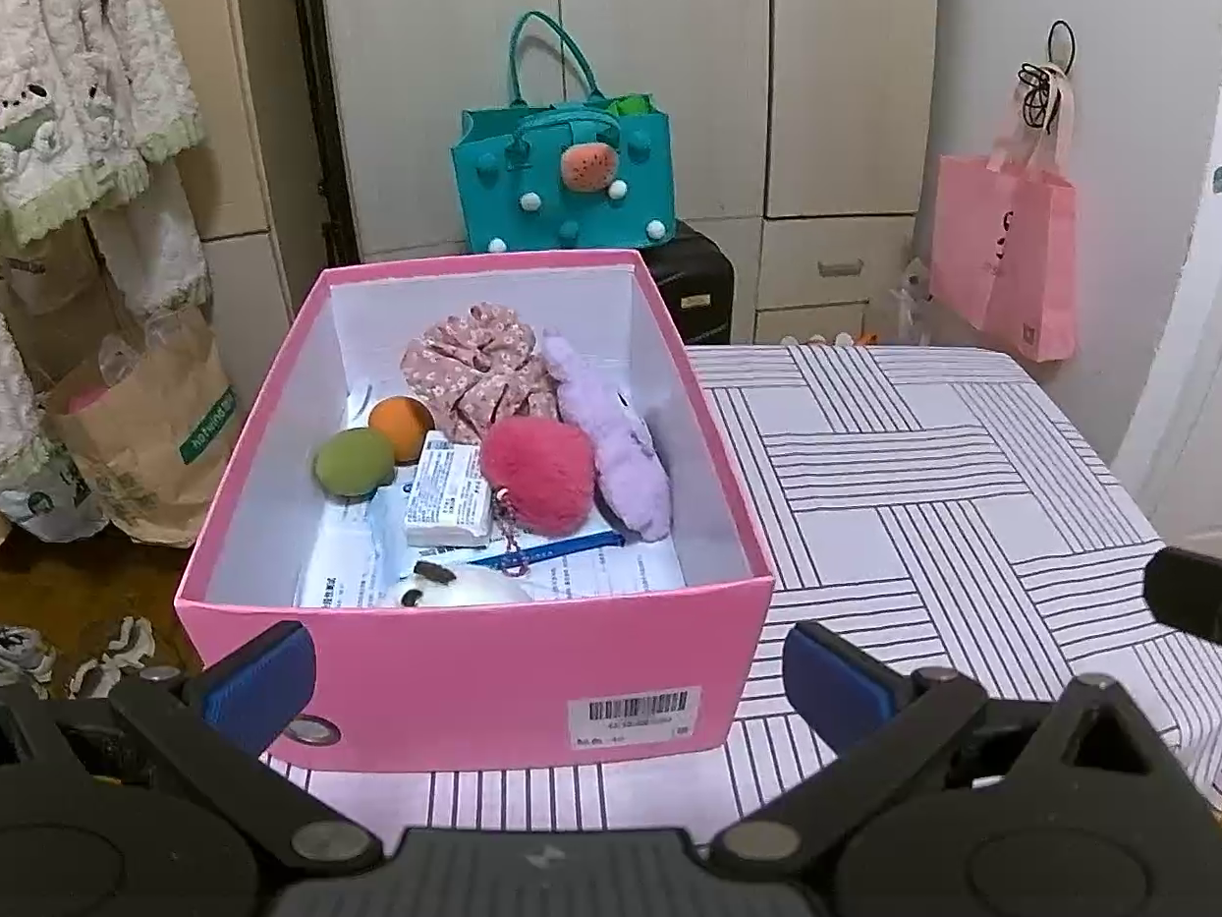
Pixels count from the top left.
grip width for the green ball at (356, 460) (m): 0.05
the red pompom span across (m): 0.05
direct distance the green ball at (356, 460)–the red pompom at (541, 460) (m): 0.11
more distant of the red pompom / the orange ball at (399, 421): orange ball
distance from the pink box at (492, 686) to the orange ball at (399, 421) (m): 0.22
